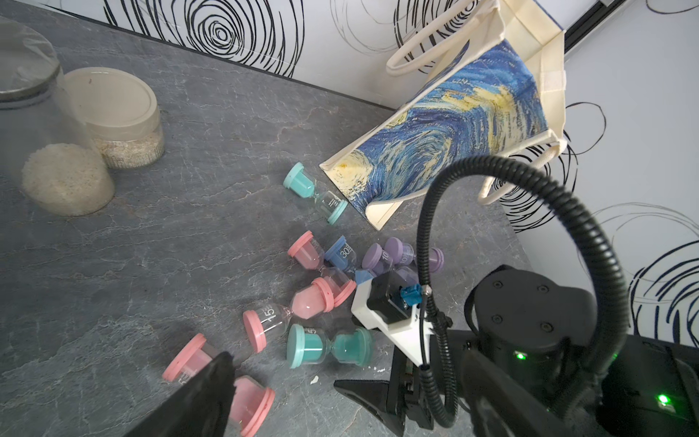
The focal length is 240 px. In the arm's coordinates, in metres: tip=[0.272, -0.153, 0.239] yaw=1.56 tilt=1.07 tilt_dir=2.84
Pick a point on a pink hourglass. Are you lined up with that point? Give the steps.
Pink hourglass: pixel (242, 400)
Going straight down, the gripper lands at: (249, 369)
Gap right in the picture ≈ -0.006 m
Gap up in the picture ≈ -0.026 m
Picture right, in the arm's axes = (cos(yaw), sin(yaw)) = (cos(1.56), sin(1.56)) = (0.011, 1.000)
Picture up, in the arm's axes = (-sin(yaw), cos(yaw)) = (-1.000, 0.011)
Move = gap right × picture right + gap up × picture up = -0.006 × (0.011, 1.000) + (-0.026) × (-1.000, 0.011) = (0.026, -0.006) m
New position = tip + move = (0.272, -0.153) + (0.026, -0.006) = (0.298, -0.159) m
Length of the move = √(0.026² + (-0.006)²) = 0.027 m
Lined up (within 0.02 m)? 0.027 ≥ 0.02, so no
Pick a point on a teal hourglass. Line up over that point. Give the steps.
Teal hourglass: pixel (324, 346)
Going straight down, the gripper lands at: (249, 369)
Gap right in the picture ≈ 0.078 m
Gap up in the picture ≈ 0.022 m
Picture right, in the arm's axes = (cos(yaw), sin(yaw)) = (cos(1.56), sin(1.56)) = (0.011, 1.000)
Picture up, in the arm's axes = (-sin(yaw), cos(yaw)) = (-1.000, 0.011)
Move = gap right × picture right + gap up × picture up = 0.078 × (0.011, 1.000) + 0.022 × (-1.000, 0.011) = (-0.021, 0.078) m
New position = tip + move = (0.272, -0.153) + (-0.021, 0.078) = (0.251, -0.075) m
Length of the move = √((-0.021)² + 0.078²) = 0.081 m
Lined up before the move (within 0.02 m)? 0.081 ≥ 0.02, so no
